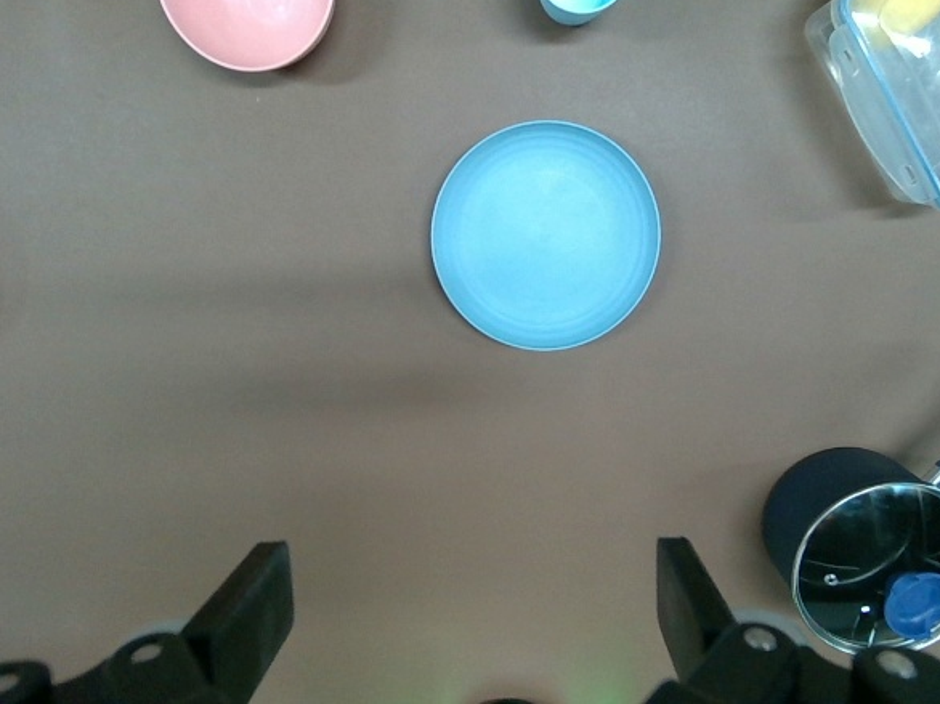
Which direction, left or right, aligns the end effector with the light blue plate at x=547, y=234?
right

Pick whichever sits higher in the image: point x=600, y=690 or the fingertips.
the fingertips

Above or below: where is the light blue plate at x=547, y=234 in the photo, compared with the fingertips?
above

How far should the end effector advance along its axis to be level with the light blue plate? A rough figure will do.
approximately 406 mm

